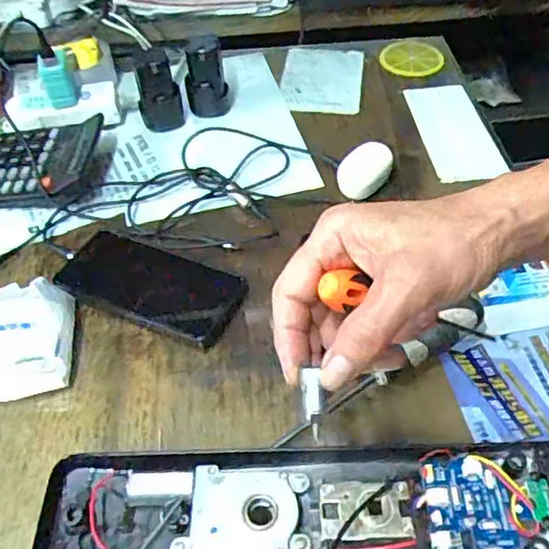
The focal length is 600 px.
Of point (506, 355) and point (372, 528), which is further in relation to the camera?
point (506, 355)

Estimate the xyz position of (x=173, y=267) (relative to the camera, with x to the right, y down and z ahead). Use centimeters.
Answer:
(-9.4, -0.7, 56.2)

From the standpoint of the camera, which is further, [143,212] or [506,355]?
[143,212]

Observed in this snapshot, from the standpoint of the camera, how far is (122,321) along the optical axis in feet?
1.78

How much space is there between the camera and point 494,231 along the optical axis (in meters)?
0.28

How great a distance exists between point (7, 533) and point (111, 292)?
0.20m

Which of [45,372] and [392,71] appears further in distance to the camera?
[392,71]

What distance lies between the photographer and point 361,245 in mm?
292

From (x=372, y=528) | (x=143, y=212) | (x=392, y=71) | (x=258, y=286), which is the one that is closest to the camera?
(x=372, y=528)

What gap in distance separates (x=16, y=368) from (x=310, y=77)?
20.07 inches

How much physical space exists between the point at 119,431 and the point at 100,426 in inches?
0.62

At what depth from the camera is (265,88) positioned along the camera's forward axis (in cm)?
76.6

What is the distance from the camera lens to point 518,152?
42.39 inches

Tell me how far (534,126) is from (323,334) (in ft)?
2.91

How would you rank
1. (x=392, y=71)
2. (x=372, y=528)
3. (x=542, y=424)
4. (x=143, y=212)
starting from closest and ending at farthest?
(x=372, y=528), (x=542, y=424), (x=143, y=212), (x=392, y=71)

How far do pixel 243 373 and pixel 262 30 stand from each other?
1.732ft

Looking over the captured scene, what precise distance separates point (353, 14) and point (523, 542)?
2.339 feet

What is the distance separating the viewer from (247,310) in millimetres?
529

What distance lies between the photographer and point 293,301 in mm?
306

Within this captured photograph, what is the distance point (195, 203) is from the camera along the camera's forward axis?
24.73 inches

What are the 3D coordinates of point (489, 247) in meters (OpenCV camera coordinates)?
(0.101, -0.013, 0.281)

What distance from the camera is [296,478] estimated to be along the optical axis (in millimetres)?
376

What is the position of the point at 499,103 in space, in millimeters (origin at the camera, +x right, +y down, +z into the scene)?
(393, -299, 1032)
